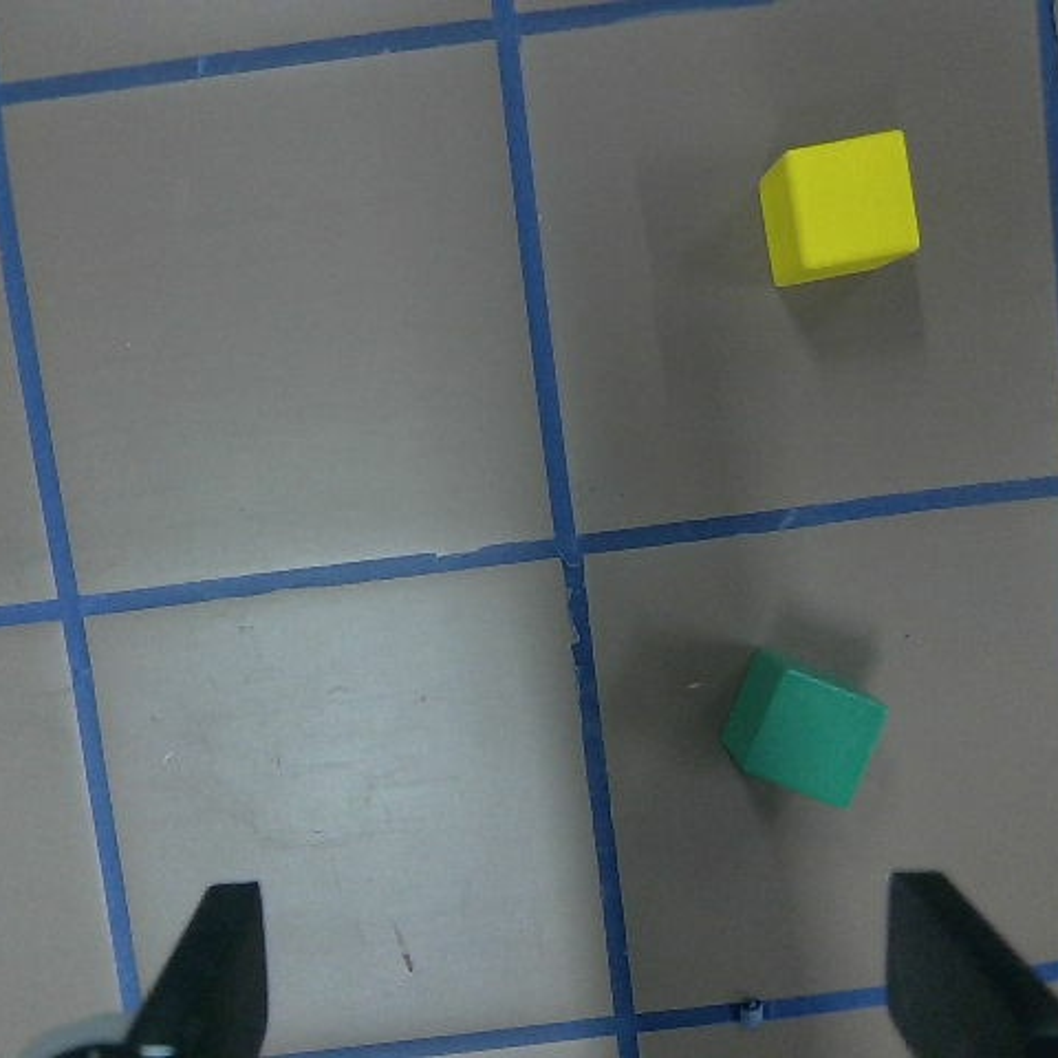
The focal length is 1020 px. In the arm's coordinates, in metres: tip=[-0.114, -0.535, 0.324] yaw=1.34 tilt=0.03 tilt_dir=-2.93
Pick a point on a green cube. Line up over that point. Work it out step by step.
Green cube: pixel (803, 732)
Going straight down, the gripper lands at: (525, 601)
Offset right in the image ≈ 0.121 m
Offset up in the image ≈ -0.054 m
Image right, in the arm's axes = (cos(yaw), sin(yaw)) = (cos(1.34), sin(1.34)) = (0.229, 0.973)
Image up, in the arm's axes = (-sin(yaw), cos(yaw)) = (-0.973, 0.229)
Move = offset right × image right + offset up × image up = 0.121 × (0.229, 0.973) + (-0.054) × (-0.973, 0.229) = (0.080, 0.105) m
New position = tip + move = (-0.114, -0.535) + (0.080, 0.105) = (-0.034, -0.430) m
Length of the move = √(0.080² + 0.105²) = 0.132 m
Already lined up (within 0.02 m)? 0.132 ≥ 0.02, so no
